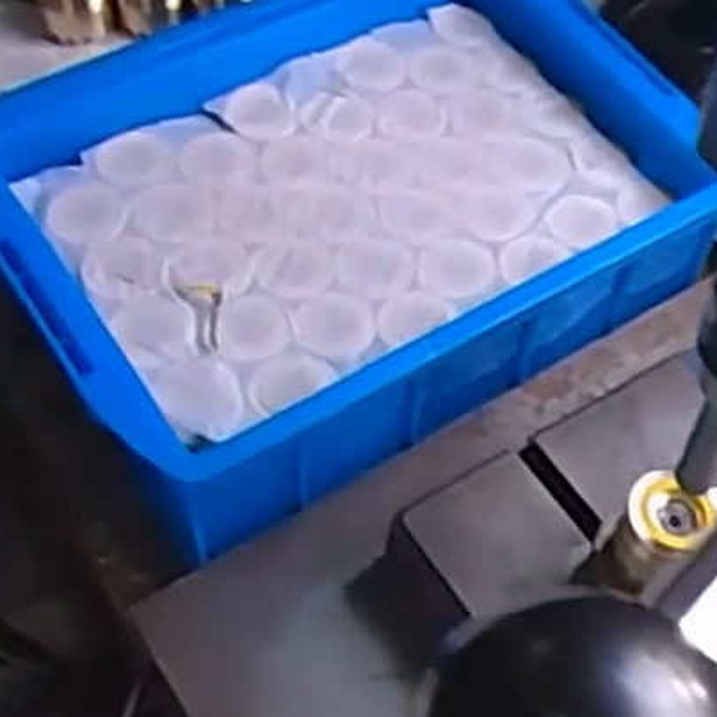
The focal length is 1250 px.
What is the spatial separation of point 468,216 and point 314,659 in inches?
9.66

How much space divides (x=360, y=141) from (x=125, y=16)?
5.85 inches

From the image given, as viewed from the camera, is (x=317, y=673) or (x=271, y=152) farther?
(x=271, y=152)

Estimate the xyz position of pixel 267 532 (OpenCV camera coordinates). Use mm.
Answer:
(-44, 85, 620)

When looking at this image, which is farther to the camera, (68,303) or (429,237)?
(429,237)

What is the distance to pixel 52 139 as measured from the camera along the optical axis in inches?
25.91

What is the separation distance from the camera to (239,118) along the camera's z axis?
27.42 inches

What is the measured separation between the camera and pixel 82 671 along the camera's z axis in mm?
955

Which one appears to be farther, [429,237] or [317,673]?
[429,237]

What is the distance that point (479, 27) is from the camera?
2.486ft

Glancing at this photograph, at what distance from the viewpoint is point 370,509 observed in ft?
2.068

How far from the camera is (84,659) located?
37.81 inches

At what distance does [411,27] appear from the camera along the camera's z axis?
2.457 feet

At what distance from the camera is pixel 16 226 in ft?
1.982

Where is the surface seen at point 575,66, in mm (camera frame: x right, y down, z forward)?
(128, -172, 726)

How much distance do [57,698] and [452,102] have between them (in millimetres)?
529

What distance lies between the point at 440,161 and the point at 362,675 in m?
0.284

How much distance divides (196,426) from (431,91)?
26.3 centimetres

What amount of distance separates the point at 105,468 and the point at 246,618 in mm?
100

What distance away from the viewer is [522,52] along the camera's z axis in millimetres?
745

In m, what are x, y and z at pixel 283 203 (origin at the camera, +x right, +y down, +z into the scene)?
(-0.039, -0.081, 0.659)
